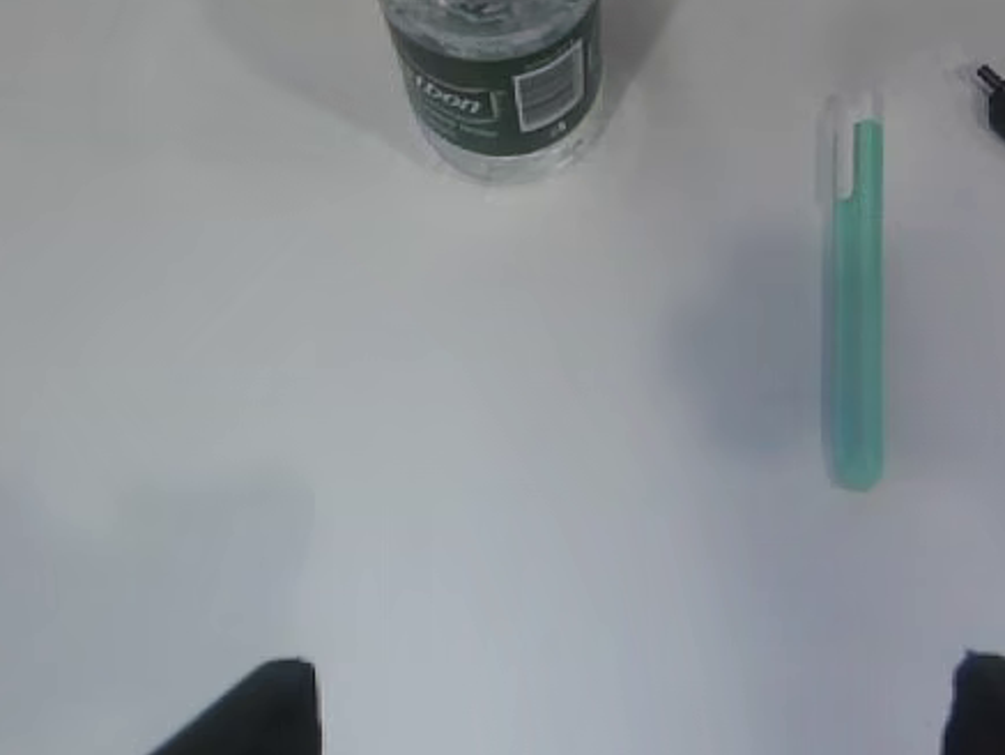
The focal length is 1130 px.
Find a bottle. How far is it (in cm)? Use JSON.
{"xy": [488, 8], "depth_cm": 26.7}
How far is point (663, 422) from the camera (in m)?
0.35
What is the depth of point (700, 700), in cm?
33.3
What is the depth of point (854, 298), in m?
0.35
